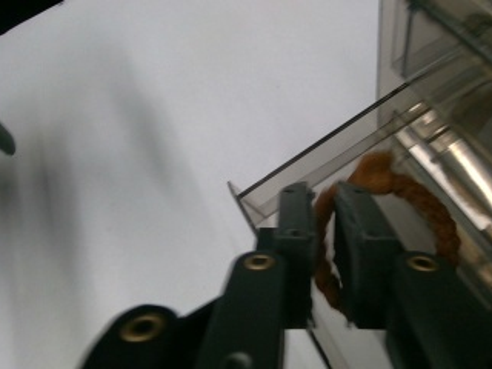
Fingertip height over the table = 0.06 m
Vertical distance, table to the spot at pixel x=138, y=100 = 0.00 m
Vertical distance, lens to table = 0.16 m
